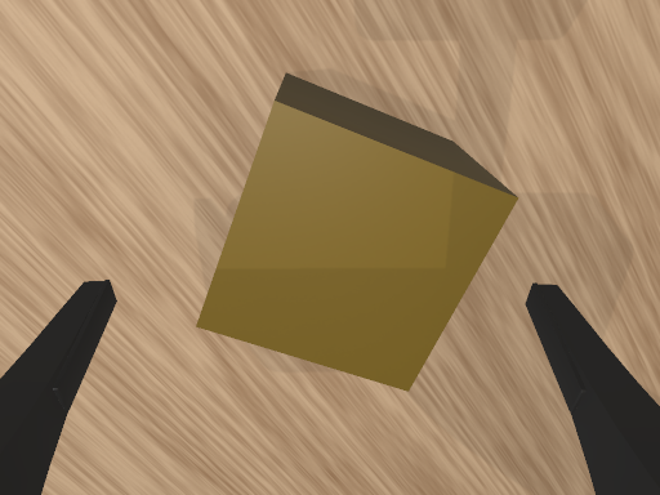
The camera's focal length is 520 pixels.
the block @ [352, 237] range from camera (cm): 11
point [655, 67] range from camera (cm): 15
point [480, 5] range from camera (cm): 14
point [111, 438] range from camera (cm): 20
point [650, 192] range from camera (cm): 17
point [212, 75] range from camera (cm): 15
